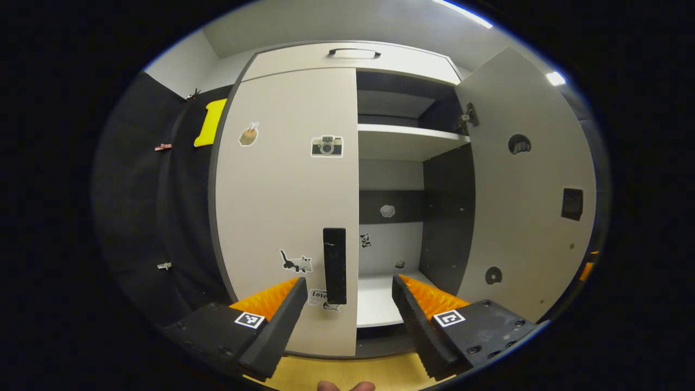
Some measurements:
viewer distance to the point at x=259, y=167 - 10 in
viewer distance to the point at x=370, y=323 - 11 in
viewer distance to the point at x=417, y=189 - 23 in
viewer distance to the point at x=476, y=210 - 10 in
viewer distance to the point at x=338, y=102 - 10 in
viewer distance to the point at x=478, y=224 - 10 in
